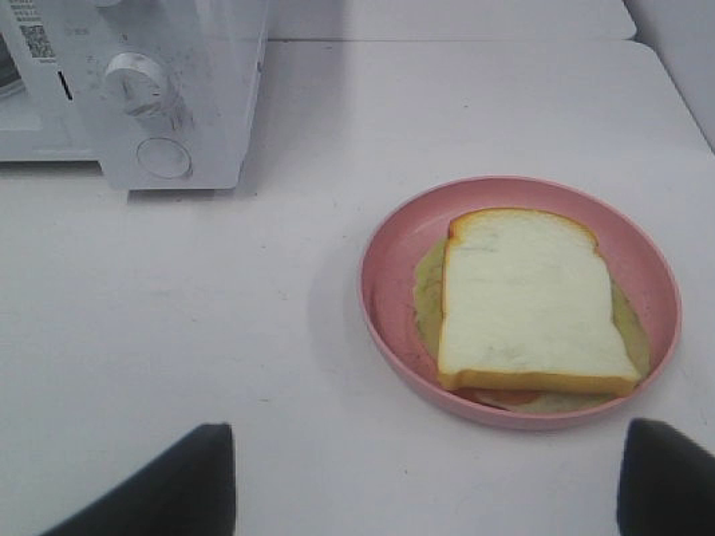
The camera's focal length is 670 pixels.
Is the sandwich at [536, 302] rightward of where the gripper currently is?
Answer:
Yep.
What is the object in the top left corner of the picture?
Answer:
a white appliance with a knob
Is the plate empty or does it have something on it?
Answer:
it has something on it
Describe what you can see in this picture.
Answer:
A slice of white bread lies on top of other food on a round pink plate, on a white surface with part of a white appliance behind it.
